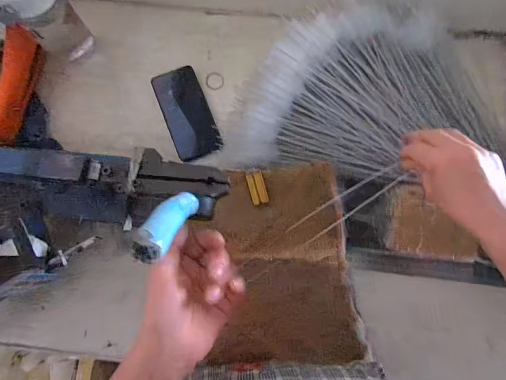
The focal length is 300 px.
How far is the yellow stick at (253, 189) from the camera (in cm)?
43.6
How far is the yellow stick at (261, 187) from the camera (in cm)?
43.7
